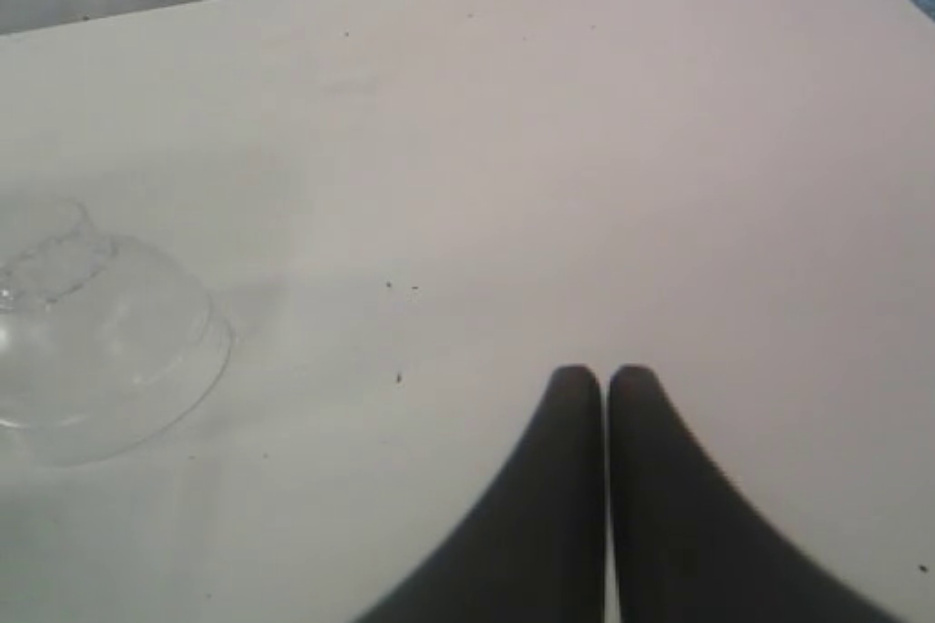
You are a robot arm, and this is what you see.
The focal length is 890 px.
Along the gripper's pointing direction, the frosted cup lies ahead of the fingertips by 207 millimeters.
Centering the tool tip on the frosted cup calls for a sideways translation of 176 millimeters to the left.
